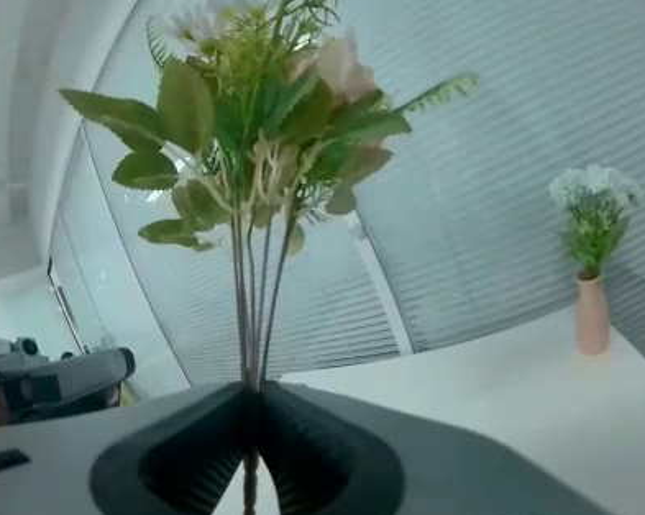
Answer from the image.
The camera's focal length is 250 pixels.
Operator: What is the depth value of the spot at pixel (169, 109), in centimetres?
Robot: 8.7 cm
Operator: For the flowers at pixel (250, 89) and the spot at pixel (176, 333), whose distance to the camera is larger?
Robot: the spot at pixel (176, 333)
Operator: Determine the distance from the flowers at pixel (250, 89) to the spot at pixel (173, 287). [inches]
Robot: 40.5 in
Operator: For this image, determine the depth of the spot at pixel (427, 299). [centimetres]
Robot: 58.6 cm
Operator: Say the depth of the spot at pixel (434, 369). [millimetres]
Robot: 505 mm
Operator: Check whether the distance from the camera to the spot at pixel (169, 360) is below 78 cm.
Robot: nope
